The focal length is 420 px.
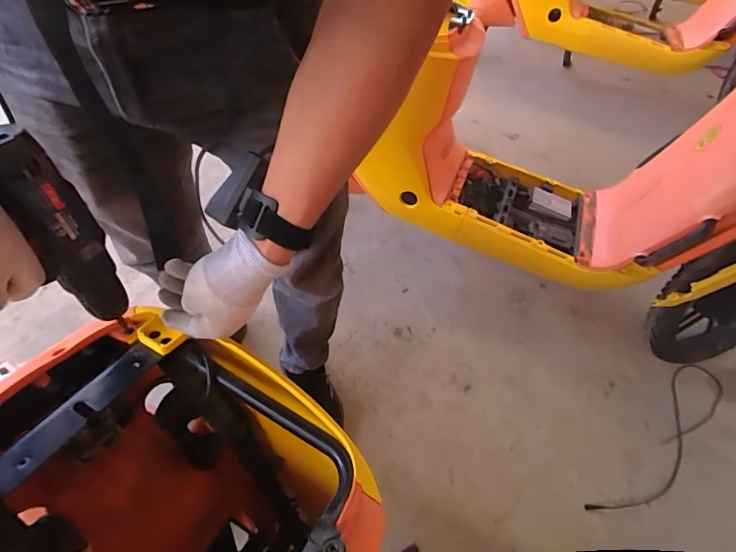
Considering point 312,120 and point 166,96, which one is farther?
point 166,96

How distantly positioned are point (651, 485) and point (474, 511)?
0.380m

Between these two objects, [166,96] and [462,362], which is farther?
[462,362]

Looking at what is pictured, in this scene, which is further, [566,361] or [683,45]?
[683,45]

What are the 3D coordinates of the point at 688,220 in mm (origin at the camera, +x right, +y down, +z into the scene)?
(564, -98, 754)

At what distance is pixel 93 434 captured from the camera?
40.0cm

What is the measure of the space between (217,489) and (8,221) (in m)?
0.464

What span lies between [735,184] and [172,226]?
840 millimetres

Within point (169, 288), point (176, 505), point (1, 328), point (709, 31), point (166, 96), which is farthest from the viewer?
point (709, 31)

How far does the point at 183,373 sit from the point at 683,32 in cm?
193.9

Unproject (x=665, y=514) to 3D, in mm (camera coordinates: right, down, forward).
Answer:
(606, 485, 873)

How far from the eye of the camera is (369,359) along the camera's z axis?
107.2 centimetres

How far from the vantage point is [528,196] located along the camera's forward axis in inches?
41.13

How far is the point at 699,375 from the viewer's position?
3.410ft

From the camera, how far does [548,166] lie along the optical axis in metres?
1.449

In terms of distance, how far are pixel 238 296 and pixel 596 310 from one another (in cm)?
109.0

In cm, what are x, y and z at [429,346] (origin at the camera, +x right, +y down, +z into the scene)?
(15.6, 18.1, 108.3)

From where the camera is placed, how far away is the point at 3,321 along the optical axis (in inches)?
44.03

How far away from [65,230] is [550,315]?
112.1 centimetres

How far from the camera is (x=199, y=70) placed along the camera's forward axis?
344 mm

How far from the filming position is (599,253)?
90.2 cm

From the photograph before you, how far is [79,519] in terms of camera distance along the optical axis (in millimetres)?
459

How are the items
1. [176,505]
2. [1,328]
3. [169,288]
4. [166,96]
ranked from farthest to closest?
[1,328] → [176,505] → [169,288] → [166,96]
